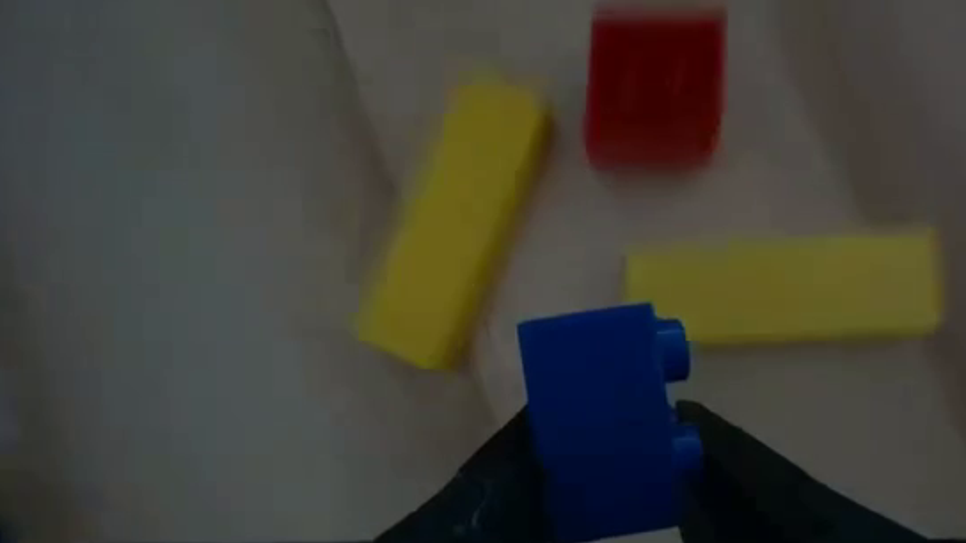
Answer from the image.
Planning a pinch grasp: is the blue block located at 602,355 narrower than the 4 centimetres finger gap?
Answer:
Yes
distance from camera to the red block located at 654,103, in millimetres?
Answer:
~131 millimetres
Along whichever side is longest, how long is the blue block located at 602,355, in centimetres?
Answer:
~3 centimetres
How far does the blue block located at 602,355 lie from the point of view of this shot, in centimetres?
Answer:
~9 centimetres
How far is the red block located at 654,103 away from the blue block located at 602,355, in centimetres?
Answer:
~7 centimetres
